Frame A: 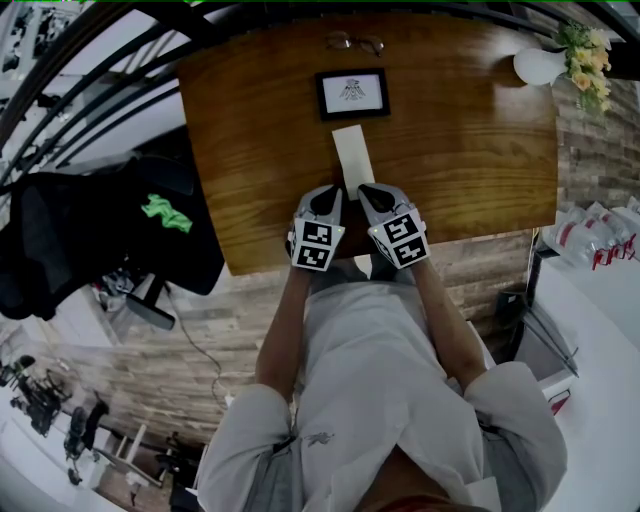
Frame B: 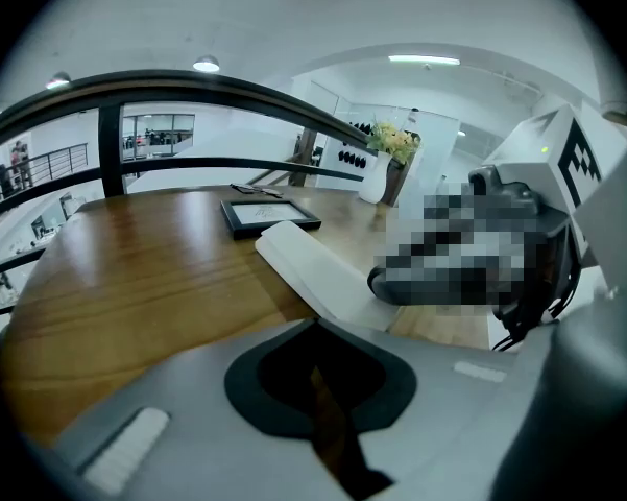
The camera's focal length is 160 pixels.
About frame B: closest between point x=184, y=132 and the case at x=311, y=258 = the case at x=311, y=258
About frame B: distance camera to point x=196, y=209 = 22.5 centimetres
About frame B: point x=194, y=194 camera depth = 26.9 centimetres
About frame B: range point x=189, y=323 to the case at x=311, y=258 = 12.1 centimetres
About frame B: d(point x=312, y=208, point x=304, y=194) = 10.4 centimetres
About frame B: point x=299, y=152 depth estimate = 201.6 centimetres
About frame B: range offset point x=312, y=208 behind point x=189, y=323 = 26.8 centimetres
